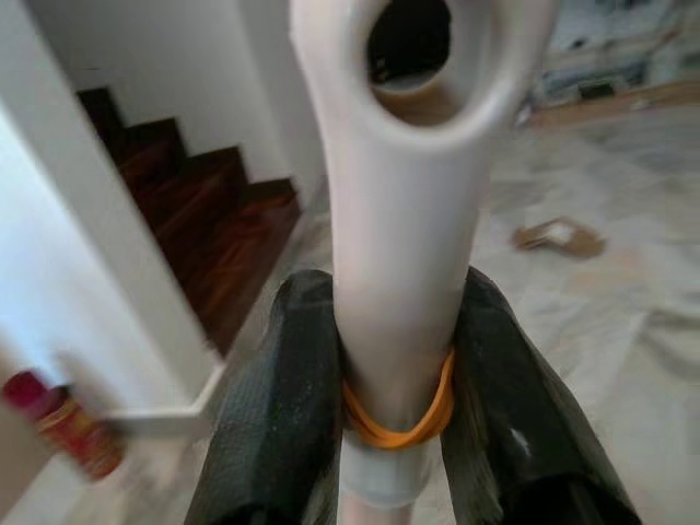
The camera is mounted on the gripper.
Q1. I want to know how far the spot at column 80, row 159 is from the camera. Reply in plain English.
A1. The spot at column 80, row 159 lies at roughly 82.2 cm from the camera.

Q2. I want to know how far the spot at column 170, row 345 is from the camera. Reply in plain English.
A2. The spot at column 170, row 345 lies at roughly 96.5 cm from the camera.

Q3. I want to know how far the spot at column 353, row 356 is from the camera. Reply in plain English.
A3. The spot at column 353, row 356 lies at roughly 7.0 cm from the camera.

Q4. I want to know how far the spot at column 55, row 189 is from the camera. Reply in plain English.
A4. The spot at column 55, row 189 lies at roughly 78.0 cm from the camera.

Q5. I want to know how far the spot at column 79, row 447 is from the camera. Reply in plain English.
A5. The spot at column 79, row 447 lies at roughly 97.8 cm from the camera.

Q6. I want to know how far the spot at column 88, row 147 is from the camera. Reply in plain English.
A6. The spot at column 88, row 147 lies at roughly 83.8 cm from the camera.

